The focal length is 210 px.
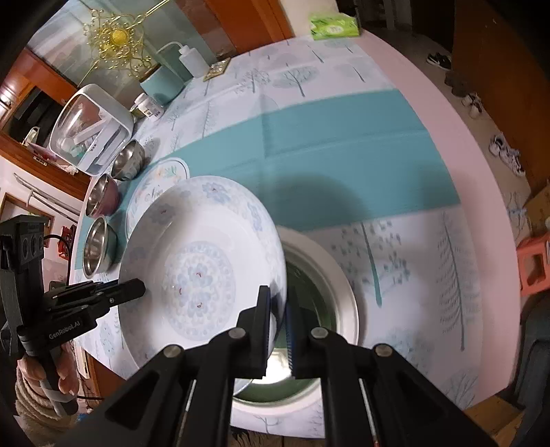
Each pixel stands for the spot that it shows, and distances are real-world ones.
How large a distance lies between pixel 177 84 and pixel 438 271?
777 mm

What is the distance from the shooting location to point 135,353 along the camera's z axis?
13.8 centimetres

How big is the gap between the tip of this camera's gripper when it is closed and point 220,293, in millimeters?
46

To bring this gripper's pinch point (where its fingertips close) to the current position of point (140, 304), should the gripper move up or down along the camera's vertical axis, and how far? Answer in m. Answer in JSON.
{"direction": "down", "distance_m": 0.031}

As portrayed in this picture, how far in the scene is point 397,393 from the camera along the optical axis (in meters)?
0.04

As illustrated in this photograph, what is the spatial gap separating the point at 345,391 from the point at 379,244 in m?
0.19

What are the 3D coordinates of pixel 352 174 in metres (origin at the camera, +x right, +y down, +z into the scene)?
(0.096, -0.078, 0.241)

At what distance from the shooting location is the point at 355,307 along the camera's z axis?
182 millimetres

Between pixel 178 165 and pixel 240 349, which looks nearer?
pixel 240 349

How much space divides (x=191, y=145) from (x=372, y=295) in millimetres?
405

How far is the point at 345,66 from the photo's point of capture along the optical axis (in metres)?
0.31

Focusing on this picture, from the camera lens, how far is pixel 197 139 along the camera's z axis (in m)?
0.37

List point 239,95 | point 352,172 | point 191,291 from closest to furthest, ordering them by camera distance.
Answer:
point 191,291 < point 352,172 < point 239,95

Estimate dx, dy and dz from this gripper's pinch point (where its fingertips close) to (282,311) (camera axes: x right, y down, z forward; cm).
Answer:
(0.2, 0.3, -2.3)

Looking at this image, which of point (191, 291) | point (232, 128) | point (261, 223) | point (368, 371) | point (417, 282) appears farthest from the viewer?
point (232, 128)

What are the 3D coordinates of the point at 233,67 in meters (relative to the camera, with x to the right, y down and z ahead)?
(-0.120, -0.480, 0.444)

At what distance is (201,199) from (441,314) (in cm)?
26.3

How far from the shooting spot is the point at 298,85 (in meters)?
0.33

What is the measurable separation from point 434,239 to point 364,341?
0.445 feet

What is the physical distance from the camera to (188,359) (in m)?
0.07

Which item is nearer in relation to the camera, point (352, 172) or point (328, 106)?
point (352, 172)

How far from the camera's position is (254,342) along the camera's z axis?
76 millimetres

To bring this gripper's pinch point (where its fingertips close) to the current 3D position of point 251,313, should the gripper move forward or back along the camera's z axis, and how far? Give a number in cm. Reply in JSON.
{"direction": "back", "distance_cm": 3.4}

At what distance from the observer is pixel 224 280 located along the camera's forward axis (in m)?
0.15

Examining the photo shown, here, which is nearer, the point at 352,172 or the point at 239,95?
the point at 352,172

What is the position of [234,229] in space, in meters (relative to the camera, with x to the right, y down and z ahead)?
(-0.030, -0.005, 0.153)

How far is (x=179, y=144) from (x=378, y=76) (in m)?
0.43
